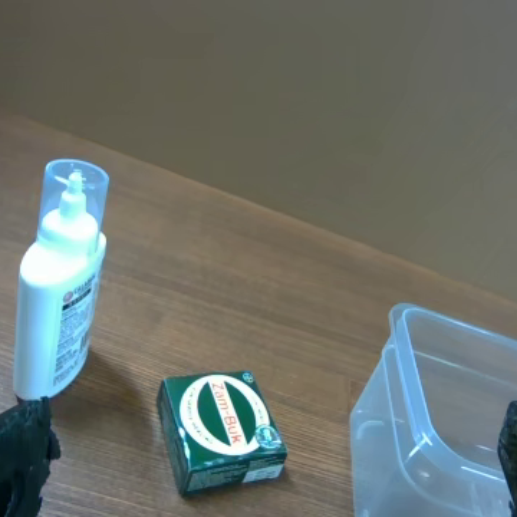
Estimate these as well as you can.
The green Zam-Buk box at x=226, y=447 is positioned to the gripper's left.
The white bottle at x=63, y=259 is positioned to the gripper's left.
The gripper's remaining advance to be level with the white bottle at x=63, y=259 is 13.5 cm.
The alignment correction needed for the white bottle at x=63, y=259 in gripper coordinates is 10.6 cm to the left and 2.9 cm down.
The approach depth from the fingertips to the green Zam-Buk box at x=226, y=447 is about 11.6 cm.
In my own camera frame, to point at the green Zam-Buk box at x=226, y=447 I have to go down.
